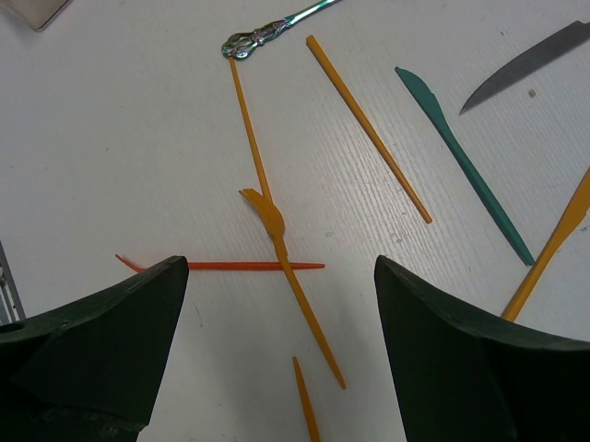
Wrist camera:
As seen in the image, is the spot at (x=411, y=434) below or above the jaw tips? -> In the image, the spot at (x=411, y=434) is below the jaw tips.
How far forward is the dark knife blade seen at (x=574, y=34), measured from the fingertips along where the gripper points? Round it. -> Around 8in forward.
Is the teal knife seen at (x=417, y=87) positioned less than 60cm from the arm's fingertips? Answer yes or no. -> yes
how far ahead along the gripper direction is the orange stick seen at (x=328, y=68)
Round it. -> Roughly 8in ahead of the tips.
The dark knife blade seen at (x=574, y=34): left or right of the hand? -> Easy: right.
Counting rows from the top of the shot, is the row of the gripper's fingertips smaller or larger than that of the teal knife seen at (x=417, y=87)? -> The row number is larger for the gripper's fingertips.
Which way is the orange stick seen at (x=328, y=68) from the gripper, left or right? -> From what I can see, right.
